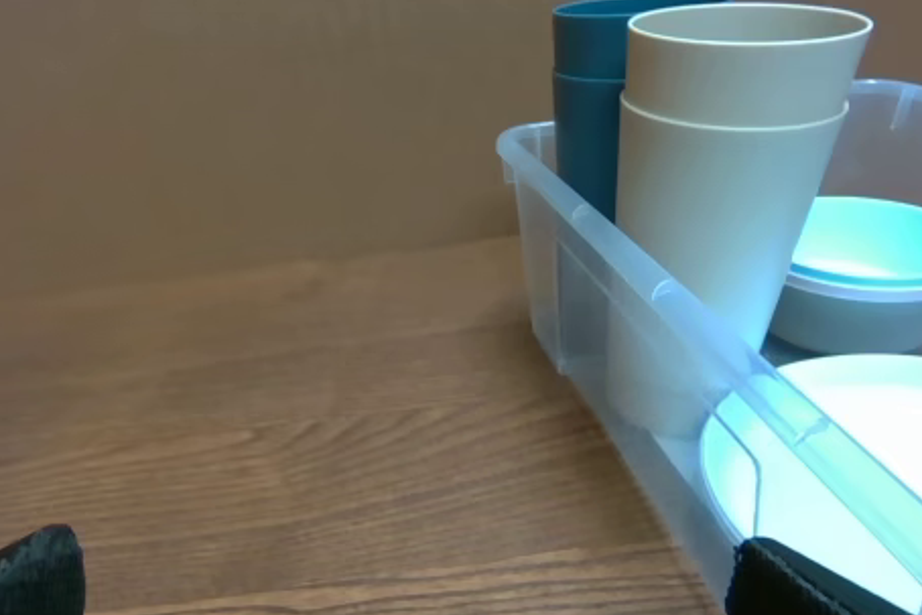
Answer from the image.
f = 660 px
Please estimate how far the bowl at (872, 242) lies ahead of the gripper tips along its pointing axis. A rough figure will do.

Something like 13 inches.

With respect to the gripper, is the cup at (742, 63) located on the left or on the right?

Easy: right.

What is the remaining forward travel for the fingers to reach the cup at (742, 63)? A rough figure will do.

That'd be 7 inches.

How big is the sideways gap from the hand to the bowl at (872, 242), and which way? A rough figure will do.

12 inches right, more or less.

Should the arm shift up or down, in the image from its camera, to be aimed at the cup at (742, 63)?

Up, in the image.

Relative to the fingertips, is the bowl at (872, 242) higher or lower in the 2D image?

In the 2D image, the bowl at (872, 242) appears higher than the fingertips.

